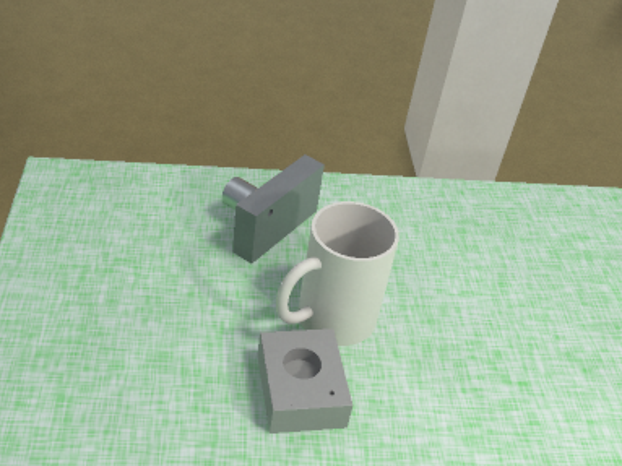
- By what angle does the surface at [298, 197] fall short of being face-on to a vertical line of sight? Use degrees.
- Approx. 89°
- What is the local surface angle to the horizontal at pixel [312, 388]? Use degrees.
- Approx. 0°
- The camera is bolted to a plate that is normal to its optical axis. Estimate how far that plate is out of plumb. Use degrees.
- Approx. 42°
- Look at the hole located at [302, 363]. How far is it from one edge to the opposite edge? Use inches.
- Approx. 1.2 in
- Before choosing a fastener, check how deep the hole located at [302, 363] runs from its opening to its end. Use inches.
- Approx. 0.6 in
